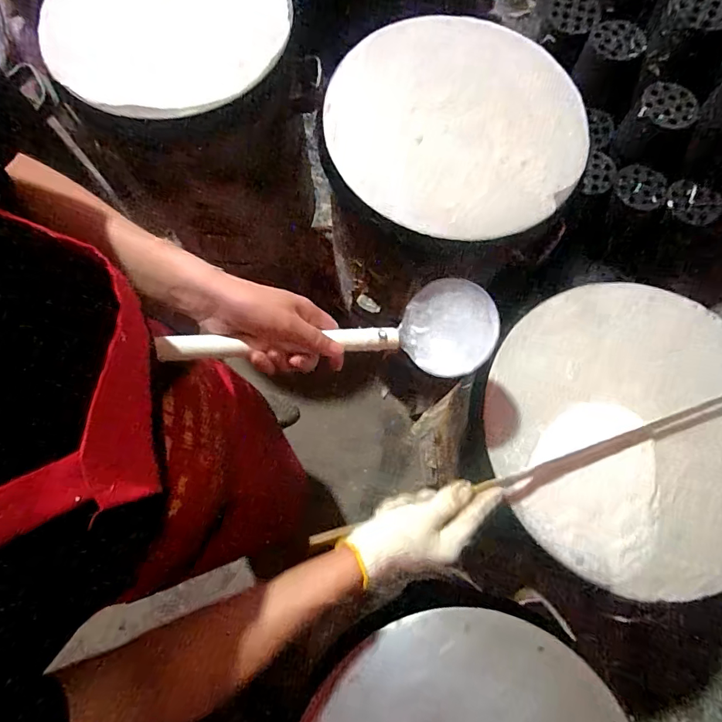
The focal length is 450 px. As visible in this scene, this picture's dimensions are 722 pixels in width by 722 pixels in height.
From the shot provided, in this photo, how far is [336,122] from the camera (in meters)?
0.619

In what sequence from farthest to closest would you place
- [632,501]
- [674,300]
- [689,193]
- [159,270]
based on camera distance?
[689,193] > [674,300] > [632,501] > [159,270]

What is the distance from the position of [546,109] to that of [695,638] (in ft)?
4.146

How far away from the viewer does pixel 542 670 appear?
48.5 centimetres

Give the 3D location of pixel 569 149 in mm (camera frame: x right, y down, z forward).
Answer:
(295, -302, 636)

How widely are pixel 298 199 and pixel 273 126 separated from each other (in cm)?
16.3

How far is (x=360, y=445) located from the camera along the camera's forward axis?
1.349 meters

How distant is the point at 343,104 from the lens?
2.074 ft

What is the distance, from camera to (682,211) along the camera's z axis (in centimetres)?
85.0

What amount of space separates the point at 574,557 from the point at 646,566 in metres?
0.078

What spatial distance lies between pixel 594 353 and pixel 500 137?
322 mm

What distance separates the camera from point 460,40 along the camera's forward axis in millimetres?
686

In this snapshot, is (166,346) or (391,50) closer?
(166,346)

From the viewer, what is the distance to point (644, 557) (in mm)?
507

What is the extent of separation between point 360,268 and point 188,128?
1.485 feet

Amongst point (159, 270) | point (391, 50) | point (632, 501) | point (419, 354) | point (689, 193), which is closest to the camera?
point (159, 270)

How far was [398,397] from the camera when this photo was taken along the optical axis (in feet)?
4.467

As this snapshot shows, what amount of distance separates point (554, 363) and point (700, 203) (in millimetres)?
559

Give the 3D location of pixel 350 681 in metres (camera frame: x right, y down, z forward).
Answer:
(-0.012, 0.333, 0.466)

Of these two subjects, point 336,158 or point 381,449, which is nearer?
point 336,158

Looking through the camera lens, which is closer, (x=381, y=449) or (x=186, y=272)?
(x=186, y=272)

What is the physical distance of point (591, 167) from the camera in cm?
86.0

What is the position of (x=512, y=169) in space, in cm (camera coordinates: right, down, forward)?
(20.9, -26.7, 62.0)
